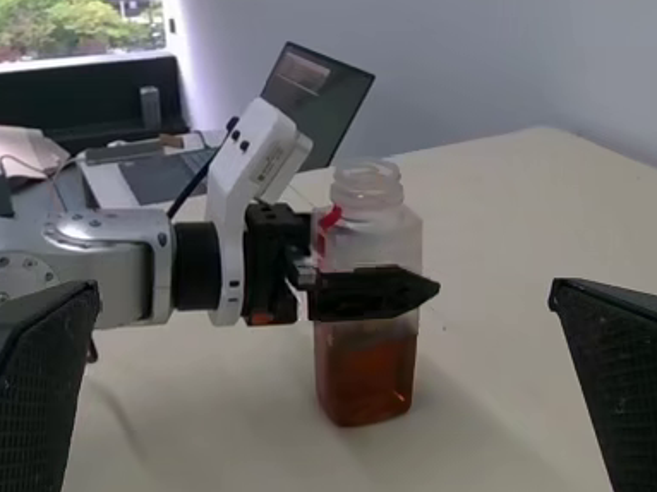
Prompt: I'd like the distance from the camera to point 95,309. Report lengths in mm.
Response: 98 mm

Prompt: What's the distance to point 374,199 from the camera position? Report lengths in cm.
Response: 34.3 cm

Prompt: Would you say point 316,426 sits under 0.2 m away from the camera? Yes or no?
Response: No

